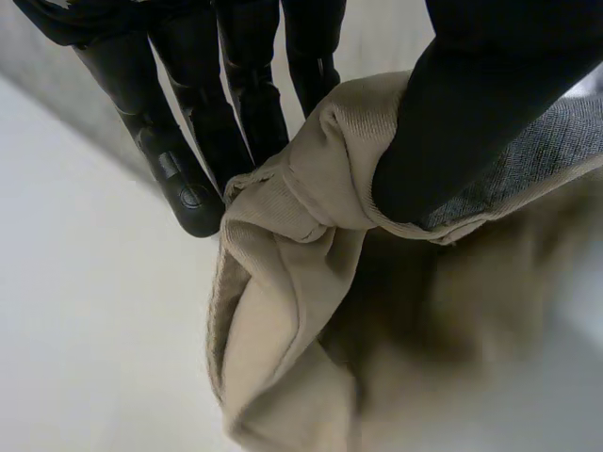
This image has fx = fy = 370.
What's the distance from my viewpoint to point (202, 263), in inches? 20.4in
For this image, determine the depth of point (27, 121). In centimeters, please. 48.0cm
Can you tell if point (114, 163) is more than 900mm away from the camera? nope
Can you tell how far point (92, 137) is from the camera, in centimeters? 53.2cm
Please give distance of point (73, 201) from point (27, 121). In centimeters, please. 13.8cm
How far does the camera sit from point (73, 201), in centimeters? 44.8cm
